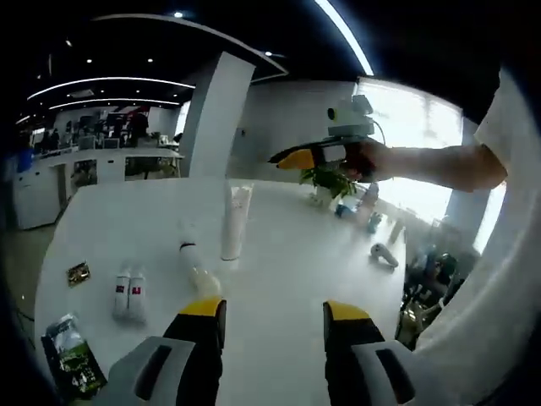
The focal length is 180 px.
Question: So is the spot at (292, 211) further from the camera than 450 millimetres, would you say? (Y/N)
Answer: Y.

Question: How far is it from the spot at (177, 192) over to the spot at (373, 282) in mm? Digits only.
Answer: 840

Question: I want to know how far the spot at (132, 203) is from the spot at (292, 211). I need it in mm. Digits only.
Answer: 712

Question: Depth-wise, which is further back, the spot at (132, 203) or the spot at (177, 192)?
Answer: spot at (177, 192)

Question: Next: the spot at (319, 257) or the spot at (275, 173), which is closer to the camera?
Answer: spot at (319, 257)

